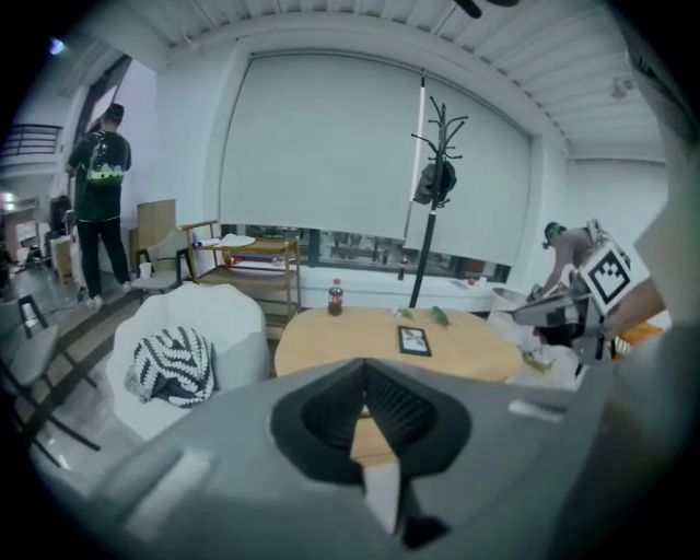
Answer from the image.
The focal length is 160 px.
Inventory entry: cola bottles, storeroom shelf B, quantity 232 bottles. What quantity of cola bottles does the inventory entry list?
The entry lists 232 bottles.
Say the depth of the table at (461,353). I need it in inches.
19.5 inches
Depth estimate for the surface at (428,202), please. I need it in inches.
37.8 inches
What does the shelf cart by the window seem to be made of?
Mostly wood
Measure the straight-line distance from the table at (461,353) to the surface at (426,137). I need it in inches.
64.0 inches
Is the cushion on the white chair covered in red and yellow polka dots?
No, the cushion has a black and white zigzag pattern.
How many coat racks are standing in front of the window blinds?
There is one coat rack in front of the blinds.
